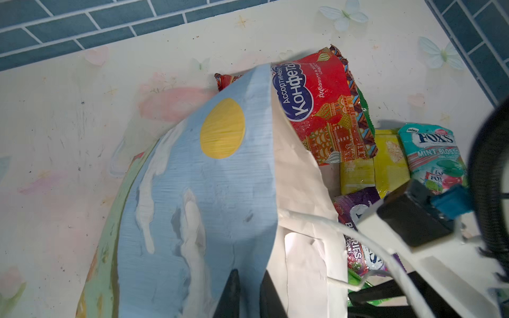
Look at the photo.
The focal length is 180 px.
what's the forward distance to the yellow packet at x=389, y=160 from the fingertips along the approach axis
23.4 cm

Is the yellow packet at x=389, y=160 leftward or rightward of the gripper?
right

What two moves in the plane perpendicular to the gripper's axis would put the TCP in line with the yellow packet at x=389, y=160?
25.7 cm to the right, then 4.3 cm down

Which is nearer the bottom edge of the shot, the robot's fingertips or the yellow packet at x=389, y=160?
the robot's fingertips

